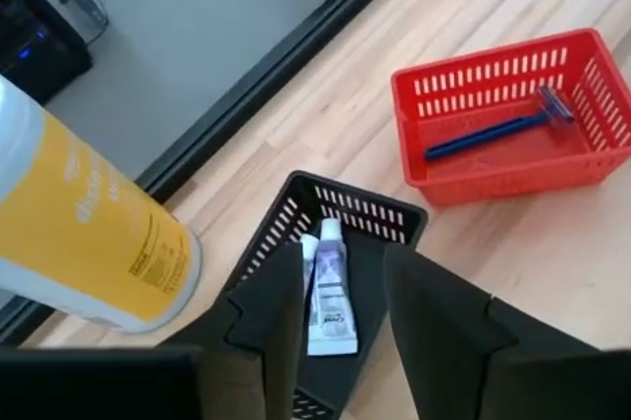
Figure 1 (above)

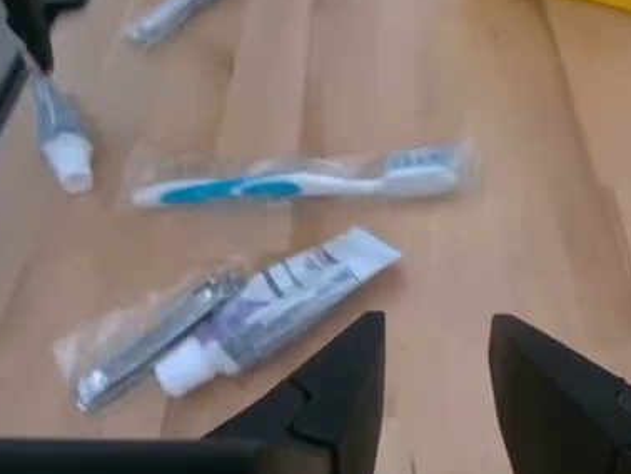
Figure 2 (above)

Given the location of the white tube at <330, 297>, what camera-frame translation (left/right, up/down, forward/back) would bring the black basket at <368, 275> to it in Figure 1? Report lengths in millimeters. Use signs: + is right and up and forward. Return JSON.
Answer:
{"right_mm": -30, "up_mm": -13, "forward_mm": -16}
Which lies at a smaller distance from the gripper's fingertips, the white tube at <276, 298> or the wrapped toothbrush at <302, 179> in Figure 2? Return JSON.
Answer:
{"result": "white tube"}
